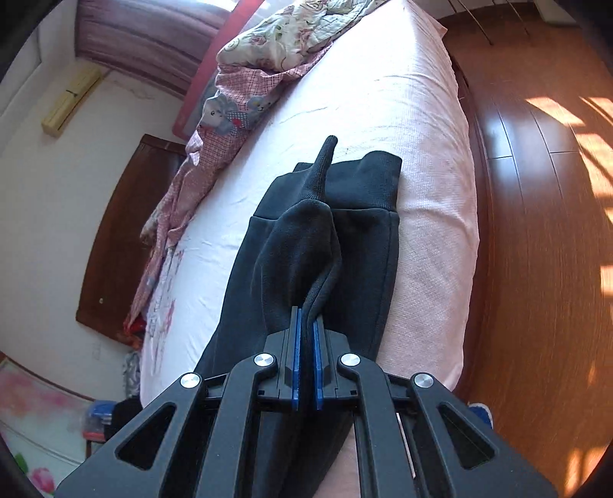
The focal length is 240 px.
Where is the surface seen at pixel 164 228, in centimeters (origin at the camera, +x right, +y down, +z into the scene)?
(-70.2, -13.8, 101.3)

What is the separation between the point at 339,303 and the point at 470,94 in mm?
1049

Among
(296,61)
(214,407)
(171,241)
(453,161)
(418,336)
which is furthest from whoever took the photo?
(171,241)

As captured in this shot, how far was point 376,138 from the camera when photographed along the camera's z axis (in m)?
0.179

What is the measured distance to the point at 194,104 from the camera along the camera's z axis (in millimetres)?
1216

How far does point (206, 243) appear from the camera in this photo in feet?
1.517

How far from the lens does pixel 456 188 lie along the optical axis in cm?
16.5

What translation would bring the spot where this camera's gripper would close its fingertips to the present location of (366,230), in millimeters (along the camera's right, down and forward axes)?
(35, -53, 12)

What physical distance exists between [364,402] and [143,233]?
1.733m

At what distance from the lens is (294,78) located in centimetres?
40.2

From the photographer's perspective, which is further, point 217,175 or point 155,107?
point 155,107

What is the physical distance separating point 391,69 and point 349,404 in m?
0.311

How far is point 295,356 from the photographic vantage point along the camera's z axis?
0.279 feet

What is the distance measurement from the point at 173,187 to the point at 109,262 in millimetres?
1153

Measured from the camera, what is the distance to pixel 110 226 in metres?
1.414

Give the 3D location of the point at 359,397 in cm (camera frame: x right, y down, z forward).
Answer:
(1.6, 4.4, 6.3)

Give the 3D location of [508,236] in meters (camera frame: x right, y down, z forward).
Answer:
(0.511, -0.053, 0.437)

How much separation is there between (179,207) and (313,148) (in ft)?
2.674

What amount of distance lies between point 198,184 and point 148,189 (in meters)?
1.397

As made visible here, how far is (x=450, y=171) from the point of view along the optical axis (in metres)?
0.166

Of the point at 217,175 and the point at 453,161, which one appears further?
the point at 217,175

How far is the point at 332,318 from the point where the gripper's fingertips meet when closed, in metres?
0.017

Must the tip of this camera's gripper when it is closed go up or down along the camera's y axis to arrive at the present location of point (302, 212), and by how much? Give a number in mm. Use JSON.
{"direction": "up", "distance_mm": 61}

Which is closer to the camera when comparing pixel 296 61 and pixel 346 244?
pixel 346 244

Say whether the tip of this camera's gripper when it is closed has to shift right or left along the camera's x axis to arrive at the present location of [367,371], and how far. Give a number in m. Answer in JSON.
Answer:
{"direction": "right", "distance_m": 0.019}

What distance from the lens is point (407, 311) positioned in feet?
0.446

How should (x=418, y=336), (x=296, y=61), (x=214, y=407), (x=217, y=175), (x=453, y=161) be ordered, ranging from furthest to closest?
(x=217, y=175)
(x=296, y=61)
(x=453, y=161)
(x=418, y=336)
(x=214, y=407)
